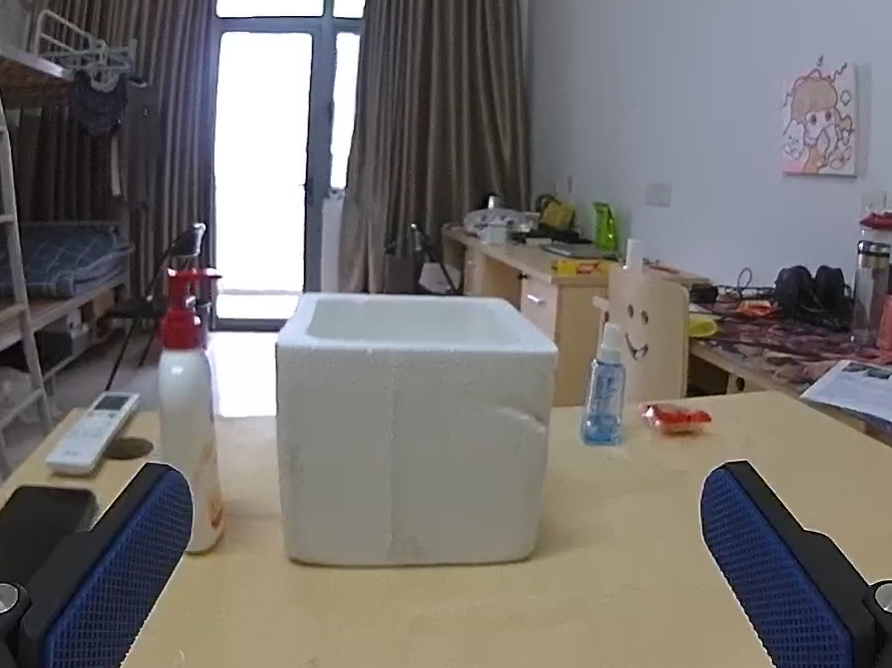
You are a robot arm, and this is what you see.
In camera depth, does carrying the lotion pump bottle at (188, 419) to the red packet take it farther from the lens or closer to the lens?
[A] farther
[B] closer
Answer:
[A] farther
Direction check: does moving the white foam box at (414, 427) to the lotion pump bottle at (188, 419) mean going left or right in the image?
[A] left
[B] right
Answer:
[A] left
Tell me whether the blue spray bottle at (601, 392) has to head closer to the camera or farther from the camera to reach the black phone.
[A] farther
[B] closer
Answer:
[B] closer
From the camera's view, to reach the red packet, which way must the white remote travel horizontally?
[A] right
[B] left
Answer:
[A] right
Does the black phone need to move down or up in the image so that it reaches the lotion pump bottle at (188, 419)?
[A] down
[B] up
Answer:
[B] up
